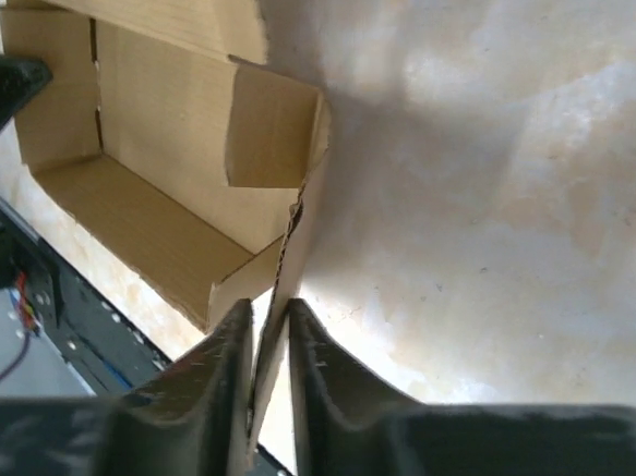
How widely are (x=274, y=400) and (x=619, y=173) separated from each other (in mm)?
198

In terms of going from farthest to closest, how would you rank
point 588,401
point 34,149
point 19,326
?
point 19,326
point 34,149
point 588,401

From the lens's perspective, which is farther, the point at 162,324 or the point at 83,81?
the point at 162,324

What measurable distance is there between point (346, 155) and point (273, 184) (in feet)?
0.104

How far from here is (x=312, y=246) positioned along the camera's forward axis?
21.2 centimetres

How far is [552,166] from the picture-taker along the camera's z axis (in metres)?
0.143

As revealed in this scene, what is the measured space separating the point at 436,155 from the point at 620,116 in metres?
0.053

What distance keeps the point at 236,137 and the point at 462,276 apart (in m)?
0.093

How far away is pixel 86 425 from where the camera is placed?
3.1 cm

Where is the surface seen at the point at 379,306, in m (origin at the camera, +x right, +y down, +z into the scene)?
(0.025, 0.029, 0.198)

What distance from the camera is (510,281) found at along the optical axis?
16.0 centimetres

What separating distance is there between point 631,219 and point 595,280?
0.021 metres

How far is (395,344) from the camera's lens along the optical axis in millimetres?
198

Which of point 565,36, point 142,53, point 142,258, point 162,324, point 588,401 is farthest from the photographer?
point 162,324

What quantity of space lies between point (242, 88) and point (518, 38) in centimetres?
8.4

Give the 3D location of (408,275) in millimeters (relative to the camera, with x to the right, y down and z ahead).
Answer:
(34, 14, 184)

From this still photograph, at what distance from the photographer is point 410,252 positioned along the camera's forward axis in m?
0.181

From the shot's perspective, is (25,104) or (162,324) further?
(162,324)

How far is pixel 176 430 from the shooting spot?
40mm

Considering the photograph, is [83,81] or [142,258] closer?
[142,258]

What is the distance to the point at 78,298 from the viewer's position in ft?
1.336

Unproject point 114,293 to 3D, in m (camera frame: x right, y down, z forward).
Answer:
(-0.161, 0.044, 0.361)

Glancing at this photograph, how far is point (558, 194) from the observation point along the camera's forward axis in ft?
0.472
